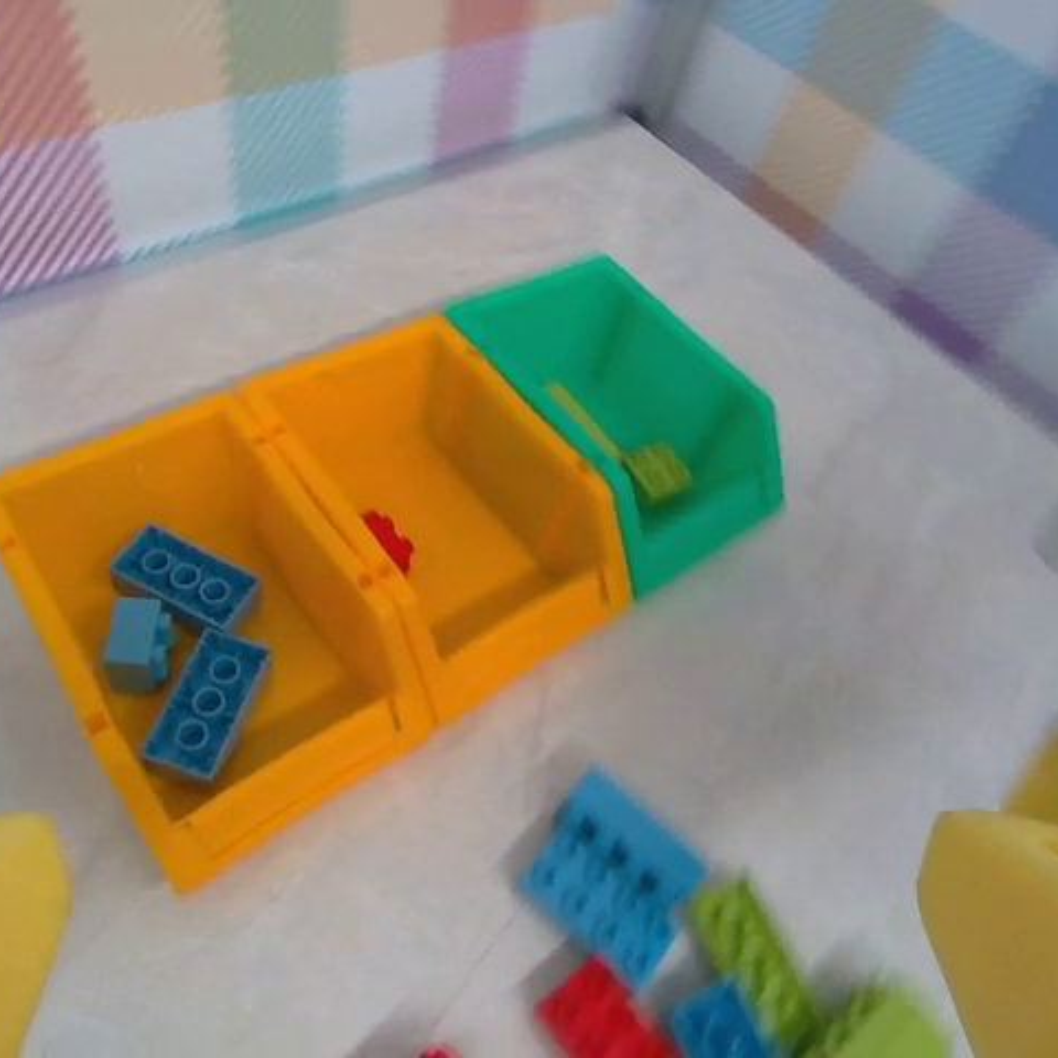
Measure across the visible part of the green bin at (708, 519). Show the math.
Actual size ≈ 18.2 cm
Edges: (551, 274), (733, 540)
Apparent size = √((733 − 551)² + (540 − 274)²) = 322 px
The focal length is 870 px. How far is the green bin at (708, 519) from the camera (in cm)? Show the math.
Depth = focal length × actual size ÷ apparent size = 870 × 18.2 ÷ 322 = 49.2 cm
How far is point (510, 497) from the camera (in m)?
0.464
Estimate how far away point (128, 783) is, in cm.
30.3
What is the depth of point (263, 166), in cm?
60.1
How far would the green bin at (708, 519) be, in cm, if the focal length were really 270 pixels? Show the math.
Depth = focal length × actual size ÷ apparent size = 270 × 18.2 ÷ 322 = 15.3 cm
